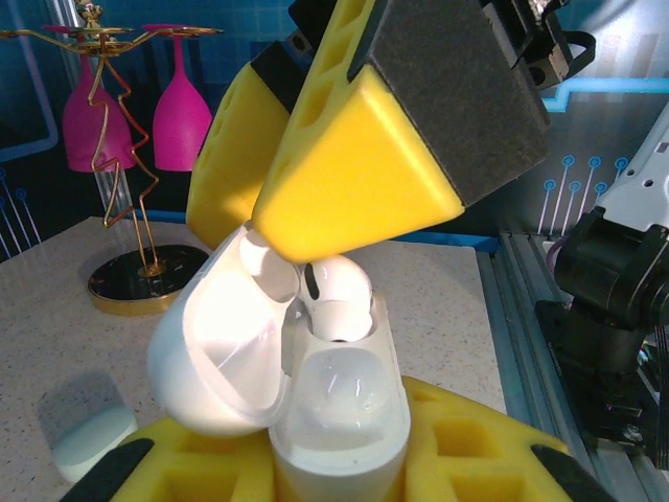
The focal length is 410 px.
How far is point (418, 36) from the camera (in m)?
0.071
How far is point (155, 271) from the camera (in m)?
0.539
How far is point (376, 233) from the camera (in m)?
0.082
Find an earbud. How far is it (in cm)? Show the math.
Position in the image: (336, 288)
Endpoints: (300, 298), (371, 298)
Span in the image = 371 - 300 = 71 px
Real span ~ 1.5 cm
Depth = focal length * real span / span in the image = 410 * 1.5 / 71 = 8.7 cm
